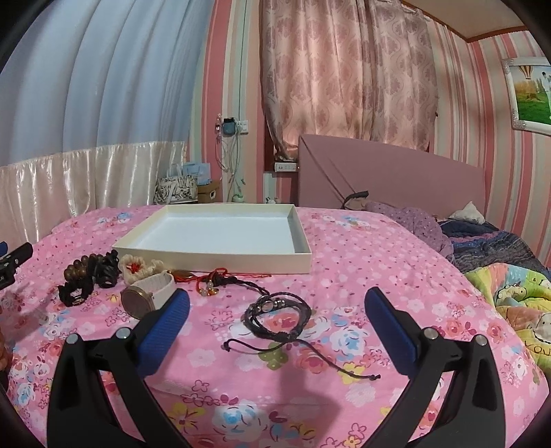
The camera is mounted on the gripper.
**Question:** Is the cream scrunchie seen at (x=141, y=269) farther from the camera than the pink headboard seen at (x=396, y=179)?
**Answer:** nope

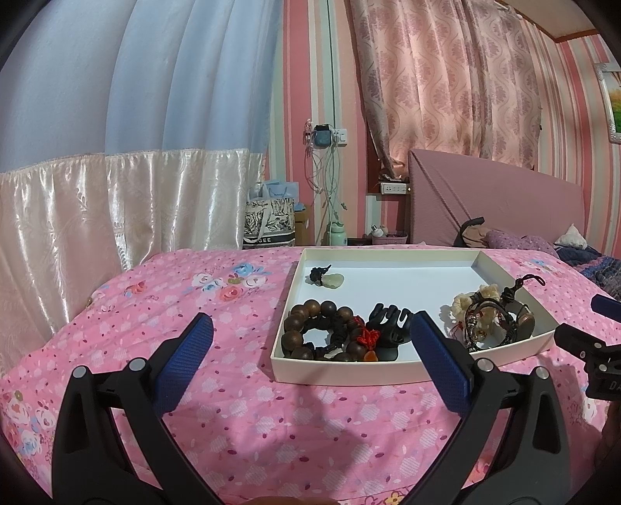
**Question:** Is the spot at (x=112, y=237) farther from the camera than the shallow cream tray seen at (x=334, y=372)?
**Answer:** yep

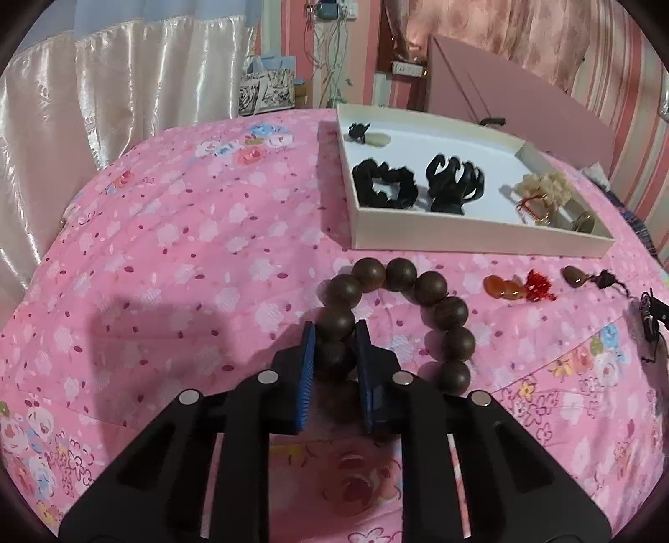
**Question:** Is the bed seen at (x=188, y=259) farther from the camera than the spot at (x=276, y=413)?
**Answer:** yep

